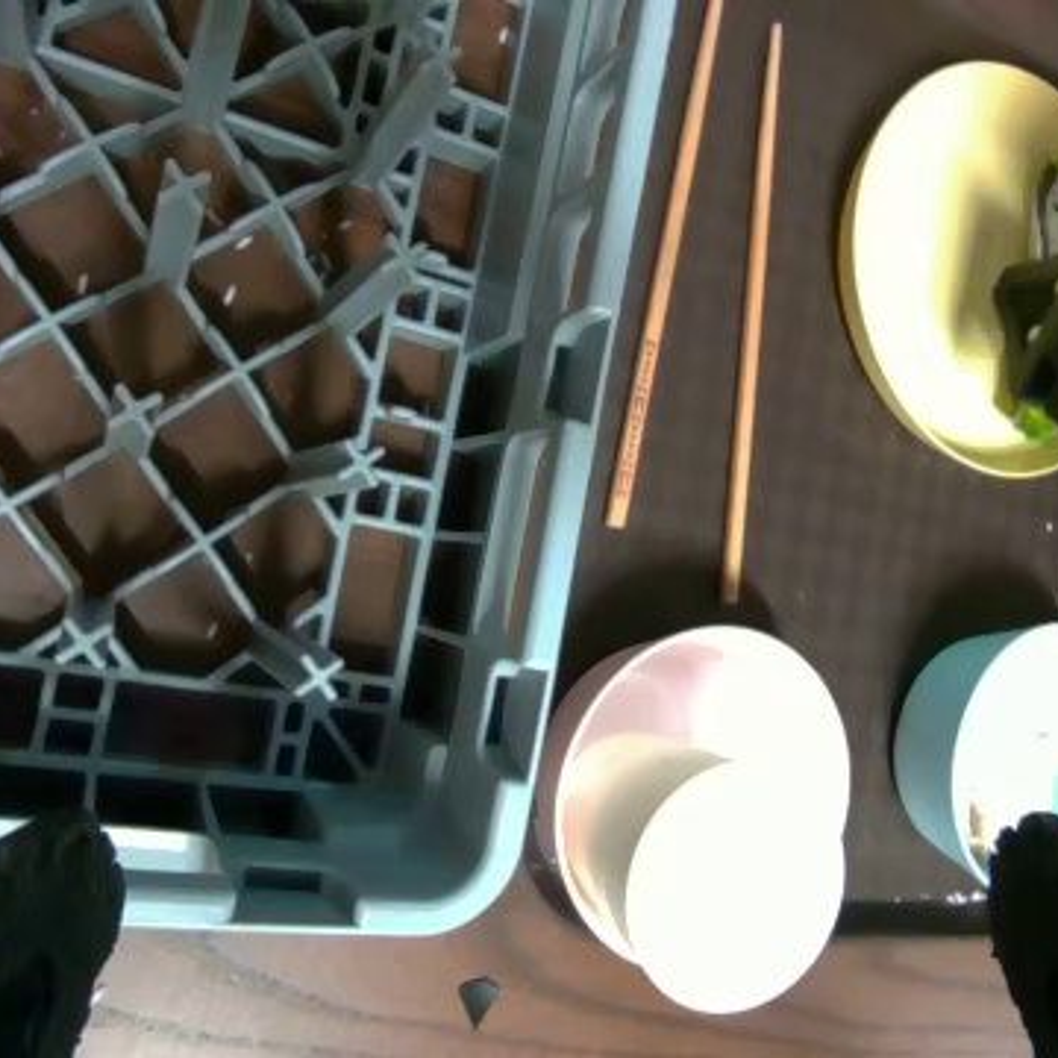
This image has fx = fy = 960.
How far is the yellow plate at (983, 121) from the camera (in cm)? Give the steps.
Physical size ≈ 17.3 cm
Edges: (936, 446), (1028, 75)
Size in the image = √((1028 - 936)² + (446 - 75)²) = 382 px
Distance from the camera = focal length × physical size / size in the image = 960 × 17.3 / 382 = 43.5 cm
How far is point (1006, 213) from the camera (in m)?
0.441
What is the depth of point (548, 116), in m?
0.303
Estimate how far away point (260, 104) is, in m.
0.304
